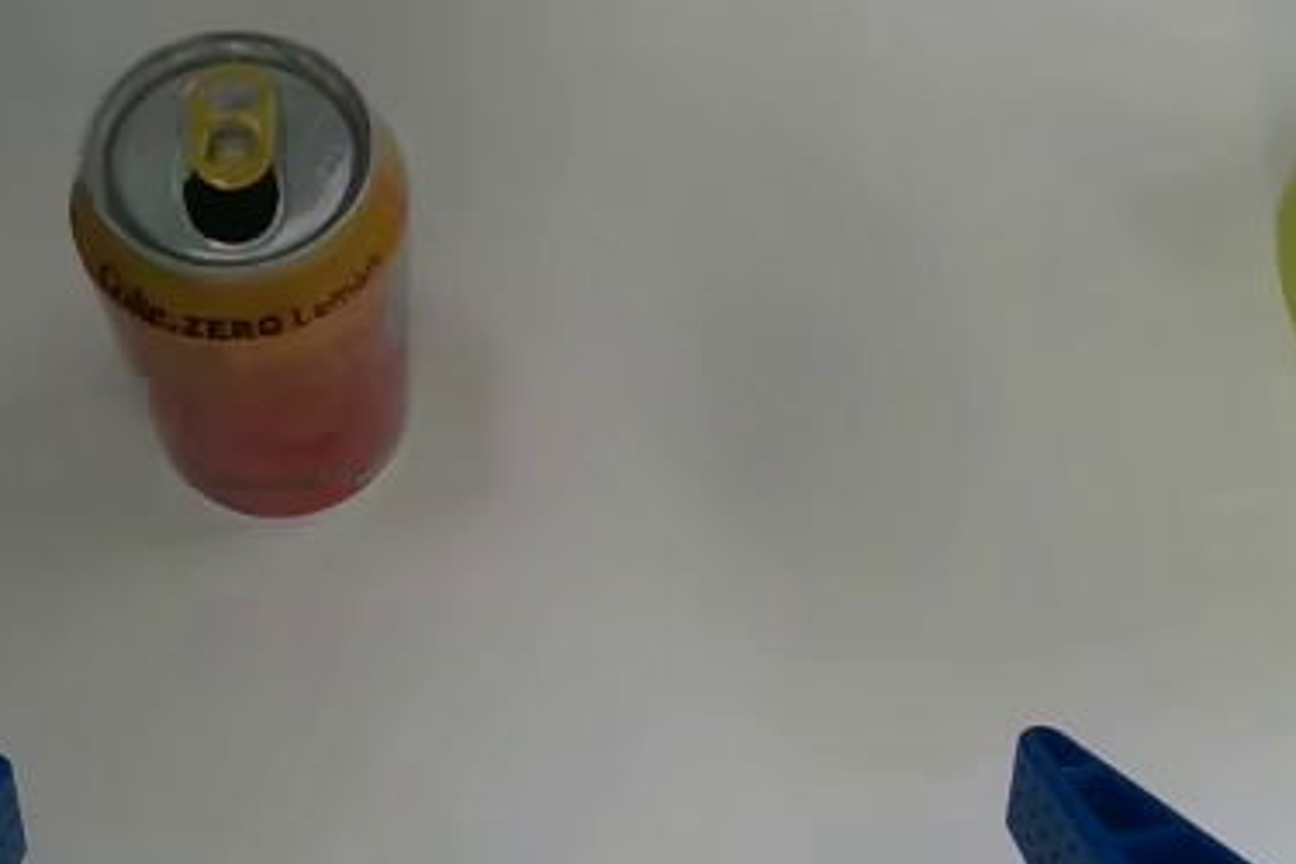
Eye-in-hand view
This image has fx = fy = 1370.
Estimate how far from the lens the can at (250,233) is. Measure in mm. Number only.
249
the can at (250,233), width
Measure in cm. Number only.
6
